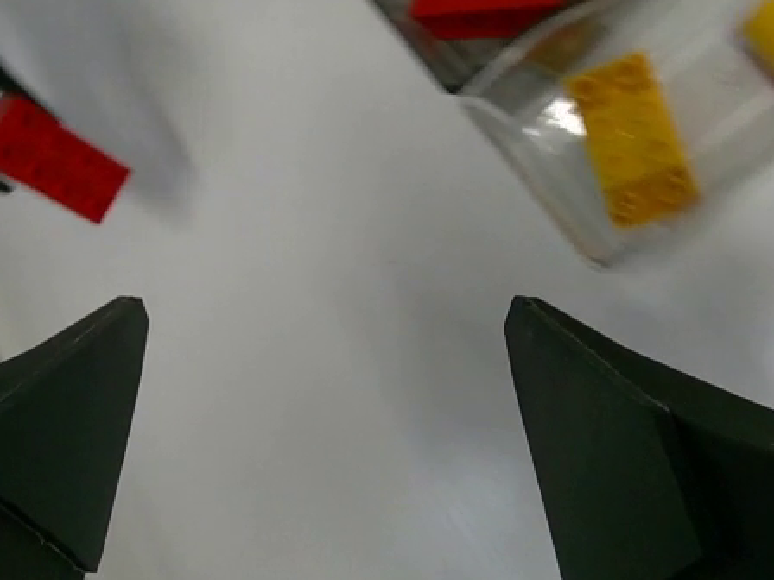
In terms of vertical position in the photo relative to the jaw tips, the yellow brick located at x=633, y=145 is further up.
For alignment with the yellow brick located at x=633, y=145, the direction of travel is right.
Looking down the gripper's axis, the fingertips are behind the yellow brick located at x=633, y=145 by 104 millimeters.
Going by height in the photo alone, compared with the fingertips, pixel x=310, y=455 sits lower.
